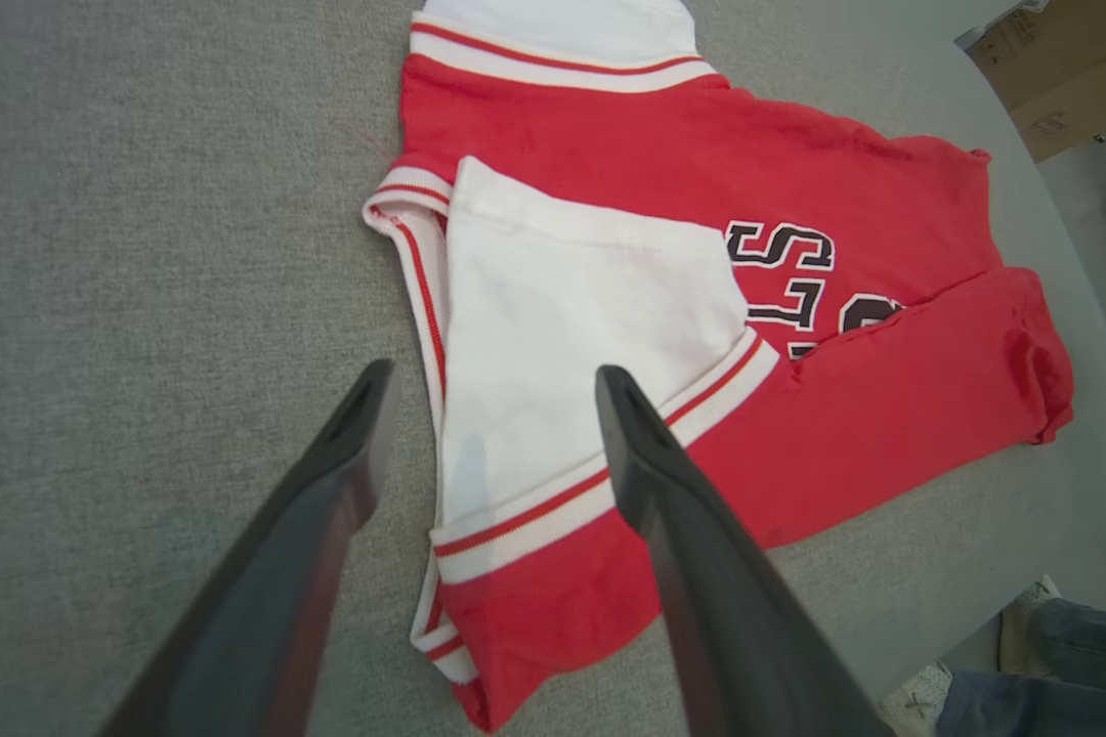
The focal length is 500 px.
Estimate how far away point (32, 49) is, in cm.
14.0
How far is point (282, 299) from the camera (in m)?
0.147
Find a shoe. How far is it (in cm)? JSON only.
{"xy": [1017, 656], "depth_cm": 64.4}
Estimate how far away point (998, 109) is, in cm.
41.8
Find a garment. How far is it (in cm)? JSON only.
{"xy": [630, 157], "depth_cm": 20.8}
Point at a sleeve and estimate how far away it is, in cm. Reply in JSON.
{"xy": [939, 385], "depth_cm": 25.3}
